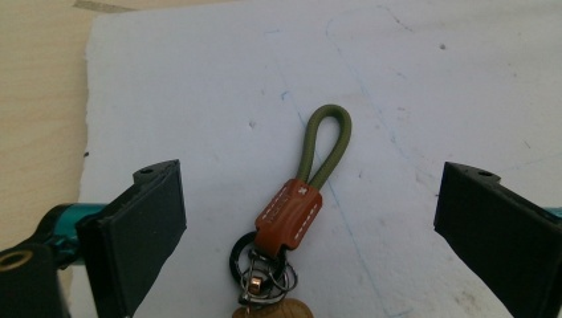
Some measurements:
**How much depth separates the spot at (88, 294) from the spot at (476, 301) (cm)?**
2.4 centimeters

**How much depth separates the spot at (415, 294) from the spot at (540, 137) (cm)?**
5.8 centimeters

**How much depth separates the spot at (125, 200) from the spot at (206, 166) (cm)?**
10.1 centimeters

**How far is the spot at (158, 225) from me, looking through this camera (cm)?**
7.9 centimeters

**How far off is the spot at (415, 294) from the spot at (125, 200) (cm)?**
13.9 centimeters

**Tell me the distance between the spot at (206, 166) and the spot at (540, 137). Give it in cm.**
22.8 centimeters

